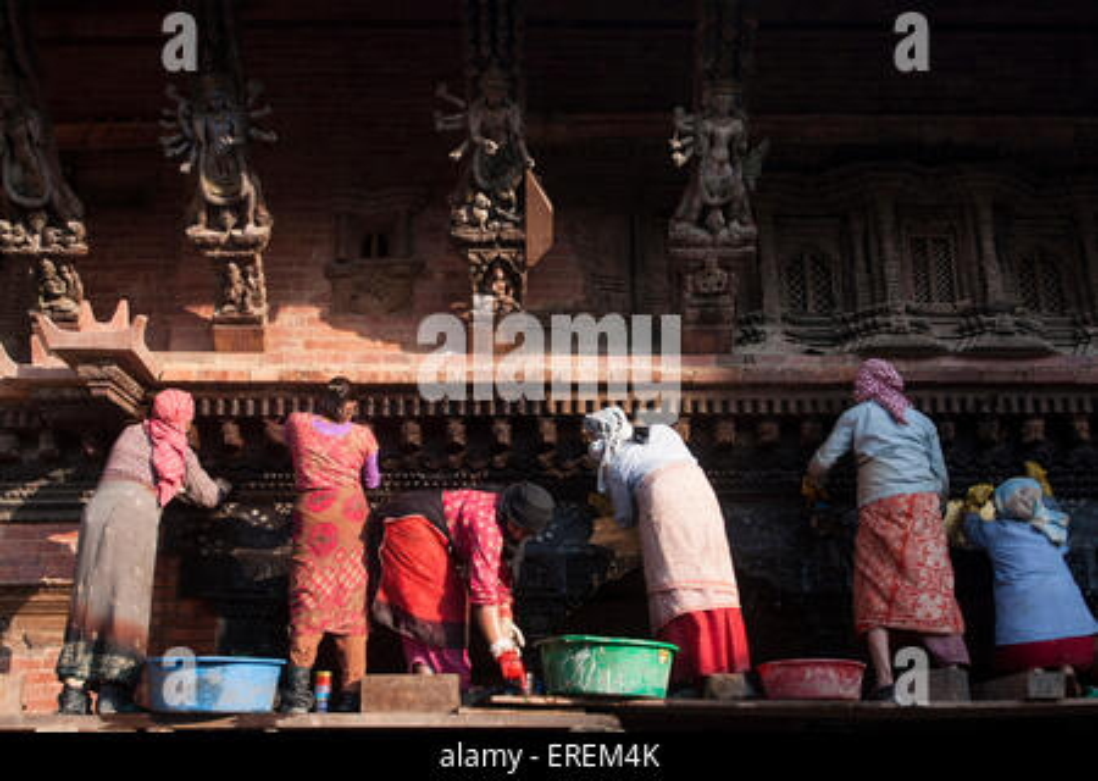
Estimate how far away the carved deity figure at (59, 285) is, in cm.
814.1
